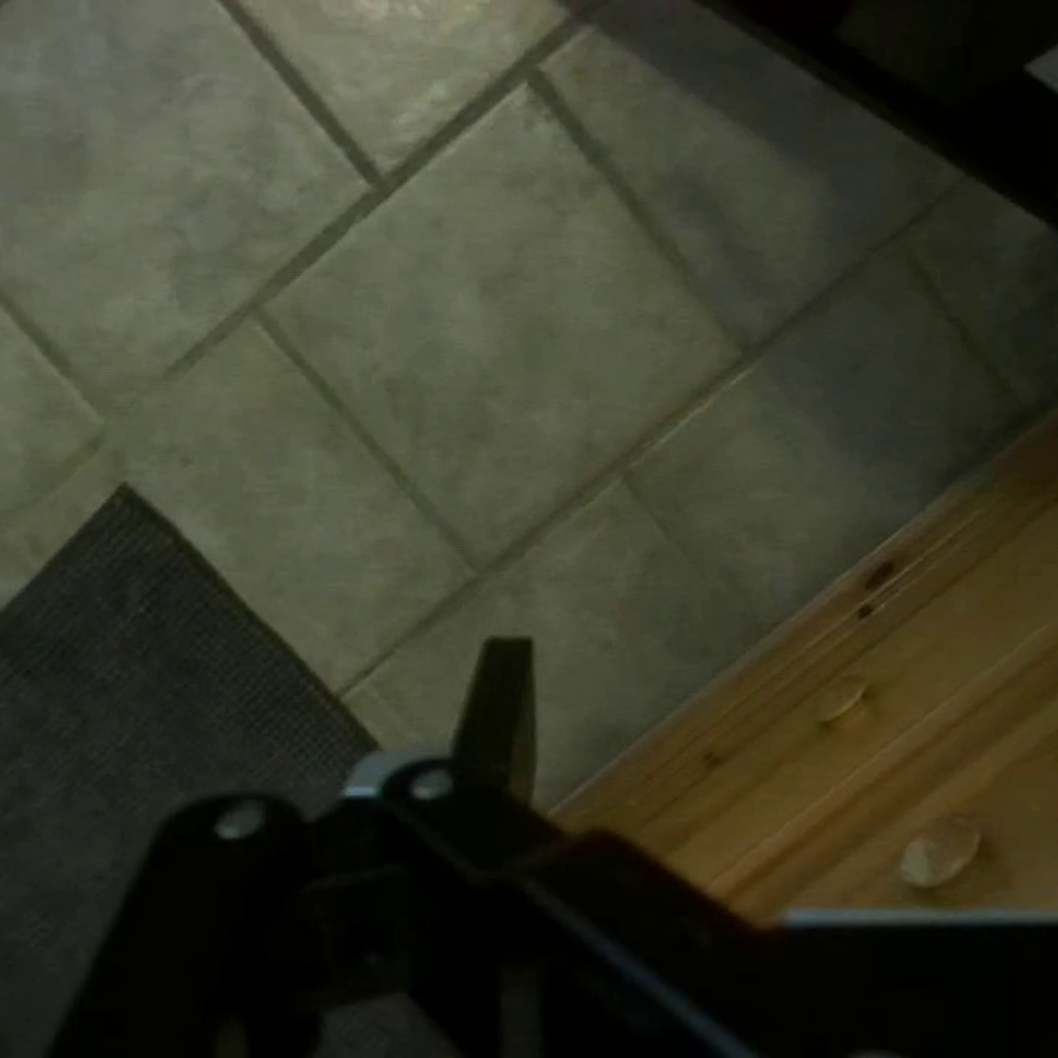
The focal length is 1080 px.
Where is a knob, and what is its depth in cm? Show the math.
Pixel: (938, 851)
Opposite edges: (905, 883), (973, 822)
Size in the image = sqrt((973 - 905)^2 + (883 - 822)^2) = 91 px
True size: about 4.4 cm
Depth = focal length * true size / size in the image = 1080 * 4.4 / 91 = 52.2 cm
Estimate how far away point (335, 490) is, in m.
1.013
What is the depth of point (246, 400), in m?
0.994
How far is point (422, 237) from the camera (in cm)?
96.4
